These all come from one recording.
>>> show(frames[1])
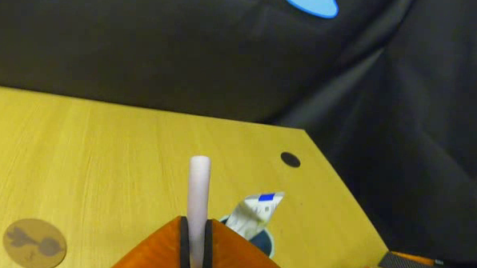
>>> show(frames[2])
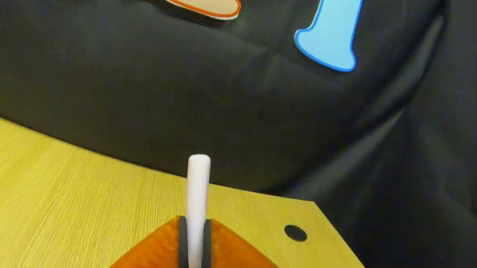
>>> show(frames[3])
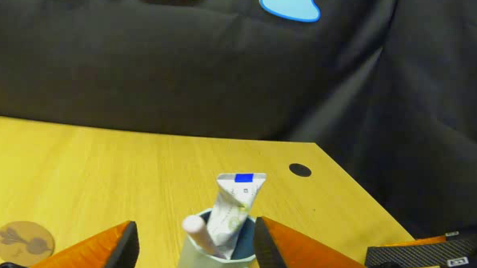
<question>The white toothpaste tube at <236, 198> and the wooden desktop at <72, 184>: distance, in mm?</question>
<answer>293 mm.</answer>
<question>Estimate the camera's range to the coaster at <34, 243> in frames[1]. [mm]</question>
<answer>213 mm.</answer>
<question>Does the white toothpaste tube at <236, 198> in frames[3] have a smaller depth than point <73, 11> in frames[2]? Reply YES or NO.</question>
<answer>YES.</answer>
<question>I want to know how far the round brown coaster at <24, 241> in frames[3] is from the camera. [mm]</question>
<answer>206 mm.</answer>
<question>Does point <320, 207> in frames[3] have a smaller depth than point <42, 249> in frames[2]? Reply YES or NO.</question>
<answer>NO.</answer>
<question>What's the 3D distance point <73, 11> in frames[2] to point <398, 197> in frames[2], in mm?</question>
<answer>904 mm.</answer>
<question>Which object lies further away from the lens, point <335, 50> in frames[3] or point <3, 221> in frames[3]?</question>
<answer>Point <335, 50> in frames[3].</answer>
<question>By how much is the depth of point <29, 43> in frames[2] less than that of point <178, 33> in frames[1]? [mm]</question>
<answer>146 mm.</answer>
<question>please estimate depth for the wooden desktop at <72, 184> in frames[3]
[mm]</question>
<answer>344 mm.</answer>
